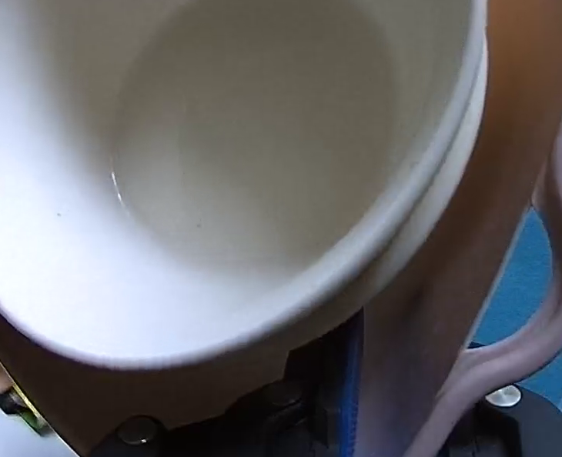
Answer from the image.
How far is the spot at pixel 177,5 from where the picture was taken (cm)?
Approximately 12.9 centimeters.
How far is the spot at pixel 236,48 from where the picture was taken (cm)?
Approximately 12.5 centimeters.
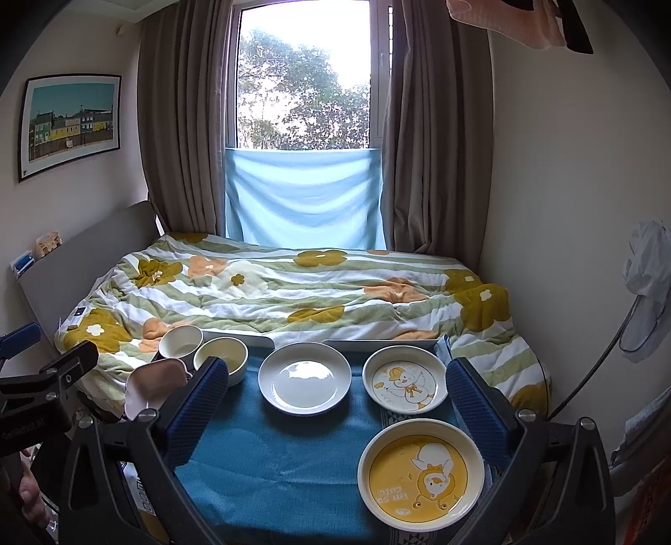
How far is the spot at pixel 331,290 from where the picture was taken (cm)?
Approximately 109.9 centimeters.
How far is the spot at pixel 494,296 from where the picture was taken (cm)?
Approximately 86.5 centimeters.
